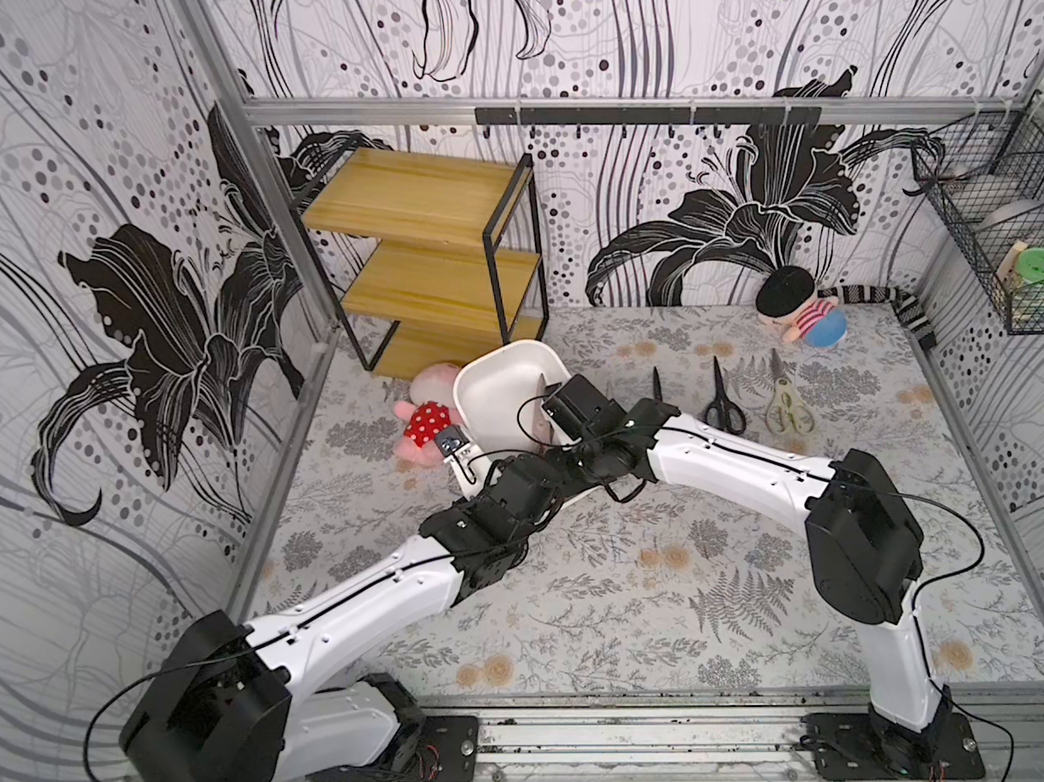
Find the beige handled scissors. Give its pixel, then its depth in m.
(783, 412), 1.067 m
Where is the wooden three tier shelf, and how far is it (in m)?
(421, 261), 1.068 m
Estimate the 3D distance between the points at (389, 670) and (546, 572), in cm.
24.0
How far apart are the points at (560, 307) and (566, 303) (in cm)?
1.5
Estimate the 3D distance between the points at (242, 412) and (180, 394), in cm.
15.3
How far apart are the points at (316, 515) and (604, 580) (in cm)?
45.9
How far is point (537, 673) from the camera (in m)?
0.813
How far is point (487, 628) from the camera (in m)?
0.852
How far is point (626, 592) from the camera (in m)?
0.880
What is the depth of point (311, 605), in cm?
48.3
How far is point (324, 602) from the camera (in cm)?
48.8
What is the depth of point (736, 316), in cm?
123.8
